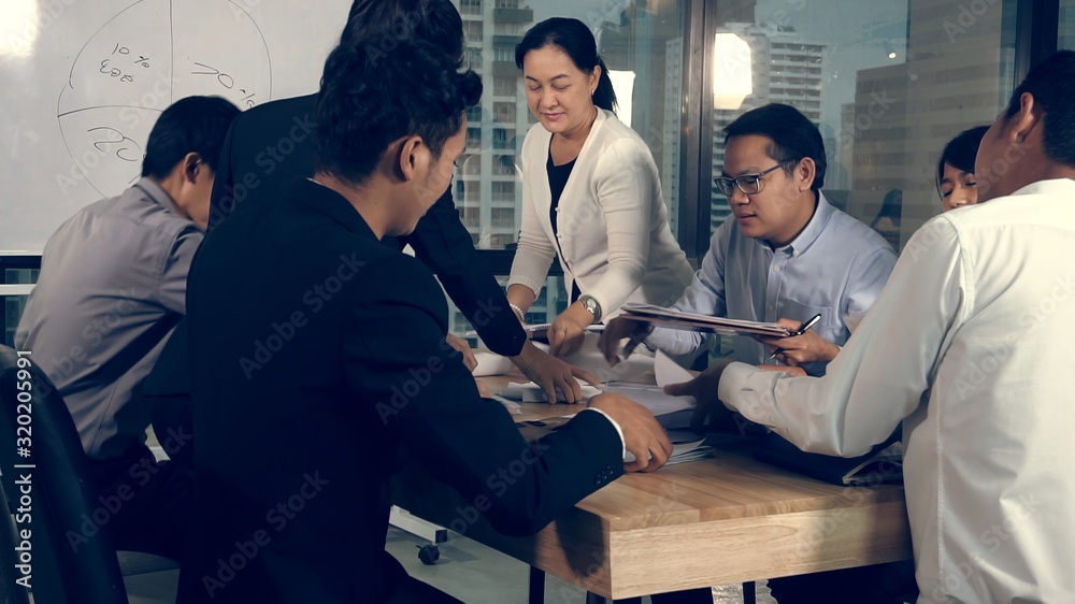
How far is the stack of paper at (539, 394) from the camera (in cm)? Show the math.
Edges: (498, 392), (600, 392)
Actual size ≈ 19.9 cm
Size in pixels = 600 − 498 = 102 px
Focal length ≈ 1000 px
Depth = focal length × actual size ÷ size in pixels = 1000 × 19.9 ÷ 102 = 195.1 cm
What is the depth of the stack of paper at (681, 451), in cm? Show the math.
Edges: (623, 450), (713, 450)
Actual size ≈ 13.4 cm
Size in pixels = 713 − 623 = 90 px
Depth = focal length × actual size ÷ size in pixels = 1000 × 13.4 ÷ 90 = 148.9 cm
